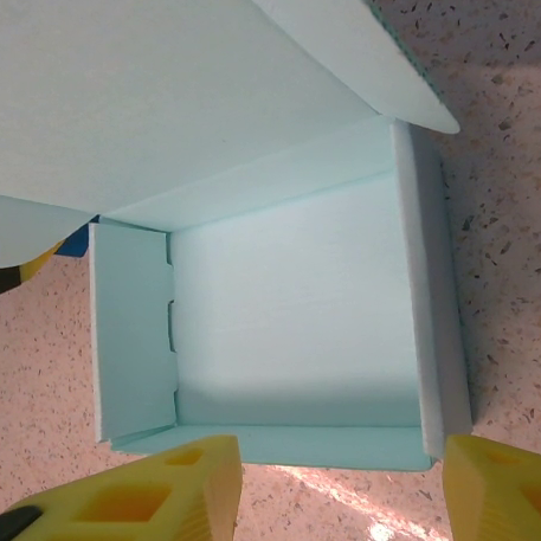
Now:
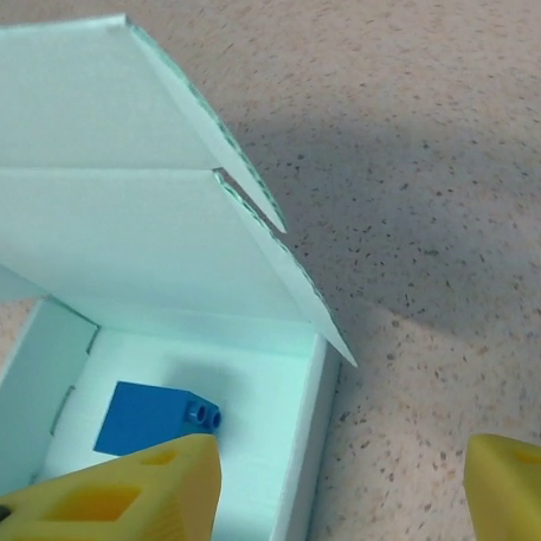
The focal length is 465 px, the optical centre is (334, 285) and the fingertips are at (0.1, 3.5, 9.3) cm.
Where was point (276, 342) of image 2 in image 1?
[351, 164]
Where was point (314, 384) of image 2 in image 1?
[411, 189]
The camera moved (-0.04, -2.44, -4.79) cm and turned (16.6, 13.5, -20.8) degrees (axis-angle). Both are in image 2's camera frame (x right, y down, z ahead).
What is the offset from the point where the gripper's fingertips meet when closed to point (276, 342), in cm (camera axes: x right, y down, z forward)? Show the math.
In image 1: (351, 164)
Lens distortion: small
Without the rotation = (351, 164) rotated by (-16.6, -13.5, 20.8) degrees = (260, 292)
Disparity in y = 292 - 342 = -50 px
Pixels from centre = 292 - 285 = 7 px
Depth = (focal length · move down - pixels from centre · move ahead) / disparity = (465 · (-2.44) - 7 · (-4.79)) / (-50) = (-1134.6 - (-33.53)) / (-50) = -1101.07 / (-50) = 22.0 cm
Right of the camera = (x - centre x) · depth / focal length = (276 - 334) · 22.0 / 465 = -2.7 cm
Down from the camera = (y - centre y) · depth / focal length = (342 - 285) · 22.0 / 465 = 2.7 cm
Offset = (right, down, depth) - fingertips = (-2.7, 2.7, 22.0) - (0.1, 3.5, 9.3) = (-2.8, -0.8, 12.7) cm
Between the fingers? no
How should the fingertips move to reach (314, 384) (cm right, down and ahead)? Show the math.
In image 1: (411, 189)
Lens distortion: small
Without the rotation = (411, 189) rotated by (-16.6, -13.5, 20.8) degrees = (306, 336)
Disparity in y = 336 - 384 = -48 px
Pixels from centre = 336 - 285 = 51 px
Depth = (focal length · move down - pixels from centre · move ahead) / disparity = (465 · (-2.44) - 51 · (-4.79)) / (-48) = (-1134.6 - (-244.29)) / (-48) = -890.31 / (-48) = 18.5 cm
Right of the camera = (x - centre x) · depth / focal length = (314 - 334) · 18.5 / 465 = -0.8 cm
Down from the camera = (y - centre y) · depth / focal length = (384 - 285) · 18.5 / 465 = 3.9 cm
Offset = (right, down, depth) - fingertips = (-0.8, 3.9, 18.5) - (0.1, 3.5, 9.3) = (-0.9, 0.4, 9.2) cm
Between the fingers? no
